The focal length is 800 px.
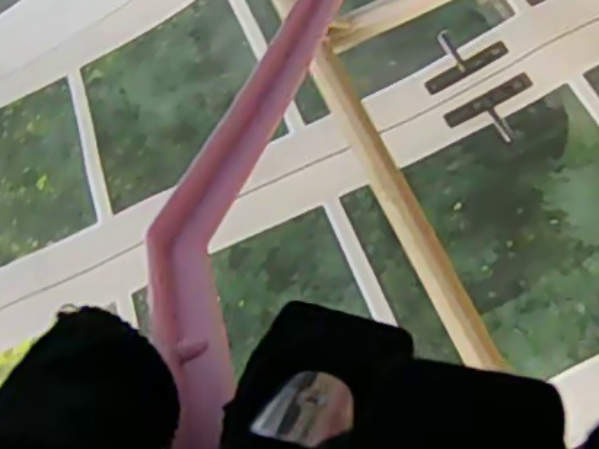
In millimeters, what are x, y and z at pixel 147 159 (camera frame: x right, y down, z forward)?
(-137, -57, 750)

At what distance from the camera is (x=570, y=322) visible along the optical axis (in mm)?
535

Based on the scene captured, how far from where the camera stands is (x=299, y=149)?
2.309 ft

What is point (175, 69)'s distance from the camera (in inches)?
31.25

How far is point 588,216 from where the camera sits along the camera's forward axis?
577mm

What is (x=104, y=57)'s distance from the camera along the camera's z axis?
0.825 m

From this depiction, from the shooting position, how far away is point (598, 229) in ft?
1.863

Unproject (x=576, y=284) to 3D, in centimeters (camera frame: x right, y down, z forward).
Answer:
(19.6, 4.3, 55.0)

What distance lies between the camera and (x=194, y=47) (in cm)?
80.0

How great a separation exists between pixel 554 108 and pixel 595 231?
0.397ft

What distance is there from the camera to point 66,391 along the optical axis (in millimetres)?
80

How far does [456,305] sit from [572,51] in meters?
0.389

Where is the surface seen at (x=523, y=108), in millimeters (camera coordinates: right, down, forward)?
(183, -93, 650)

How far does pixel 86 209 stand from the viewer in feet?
2.419
